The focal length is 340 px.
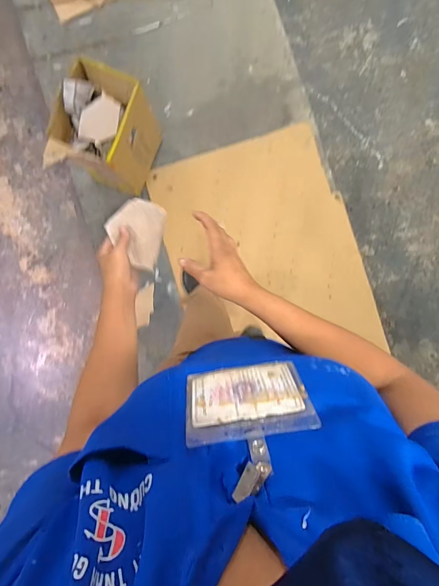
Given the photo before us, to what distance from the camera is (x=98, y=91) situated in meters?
1.04

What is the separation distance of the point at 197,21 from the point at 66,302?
1520 millimetres

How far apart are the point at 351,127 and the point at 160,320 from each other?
153.0 centimetres

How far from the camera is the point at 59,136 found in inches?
40.24

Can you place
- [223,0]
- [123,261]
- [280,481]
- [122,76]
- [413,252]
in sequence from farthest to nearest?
1. [413,252]
2. [223,0]
3. [122,76]
4. [123,261]
5. [280,481]

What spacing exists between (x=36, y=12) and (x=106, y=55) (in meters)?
0.34

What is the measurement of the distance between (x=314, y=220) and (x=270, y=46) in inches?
28.28

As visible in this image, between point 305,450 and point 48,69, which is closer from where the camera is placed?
point 305,450

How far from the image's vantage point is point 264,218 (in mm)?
1355

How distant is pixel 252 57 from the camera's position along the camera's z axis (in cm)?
134.4

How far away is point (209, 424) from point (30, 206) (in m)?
2.07

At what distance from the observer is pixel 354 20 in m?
1.91

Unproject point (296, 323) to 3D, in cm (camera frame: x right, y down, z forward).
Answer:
(9.3, 3.7, 41.1)

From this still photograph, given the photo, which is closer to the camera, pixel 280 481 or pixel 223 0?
pixel 280 481

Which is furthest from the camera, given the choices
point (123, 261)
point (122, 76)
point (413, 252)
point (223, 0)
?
point (413, 252)

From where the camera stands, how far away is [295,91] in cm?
135.2

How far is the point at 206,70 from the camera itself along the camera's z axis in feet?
4.44

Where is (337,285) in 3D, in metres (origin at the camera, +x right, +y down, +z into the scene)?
(0.468, -0.028, 1.348)

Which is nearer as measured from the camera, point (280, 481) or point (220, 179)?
point (280, 481)

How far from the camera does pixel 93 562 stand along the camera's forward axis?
18.2cm

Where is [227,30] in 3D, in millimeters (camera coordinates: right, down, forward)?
(33, -1044, 1341)

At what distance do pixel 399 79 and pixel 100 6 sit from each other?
1.58m

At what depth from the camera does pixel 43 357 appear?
193.9 centimetres
